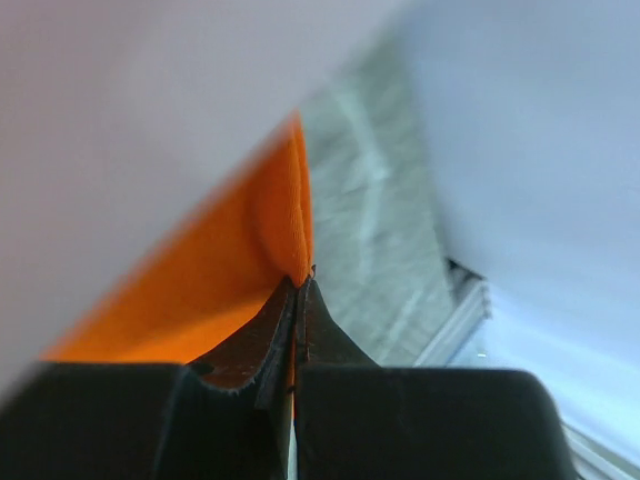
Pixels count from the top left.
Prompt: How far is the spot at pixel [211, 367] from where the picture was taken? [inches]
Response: Estimated at 3.0 in.

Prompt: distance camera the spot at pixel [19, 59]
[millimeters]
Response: It's 103 mm away.

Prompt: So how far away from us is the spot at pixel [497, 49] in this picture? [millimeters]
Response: It's about 203 mm away.

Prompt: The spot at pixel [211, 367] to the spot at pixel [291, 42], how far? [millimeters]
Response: Straight line: 121 mm.

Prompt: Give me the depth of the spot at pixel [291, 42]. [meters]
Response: 0.154 m from the camera.

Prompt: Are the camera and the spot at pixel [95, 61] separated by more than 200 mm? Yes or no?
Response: no

